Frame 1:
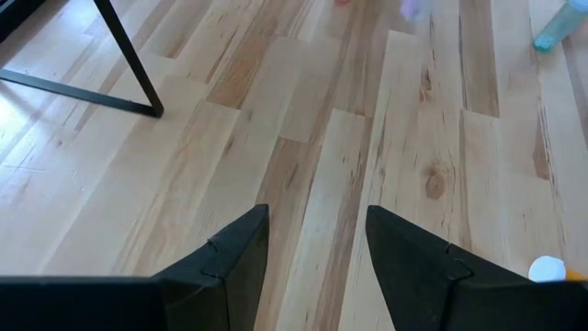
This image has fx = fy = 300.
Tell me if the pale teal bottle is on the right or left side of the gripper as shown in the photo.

Right

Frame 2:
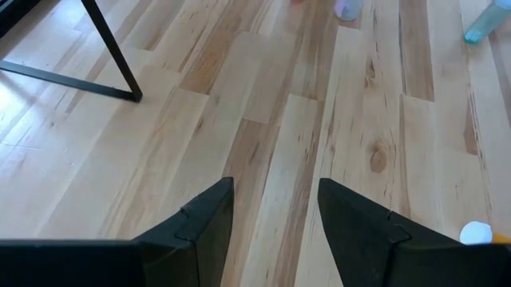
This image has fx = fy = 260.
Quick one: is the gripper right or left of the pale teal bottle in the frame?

Left

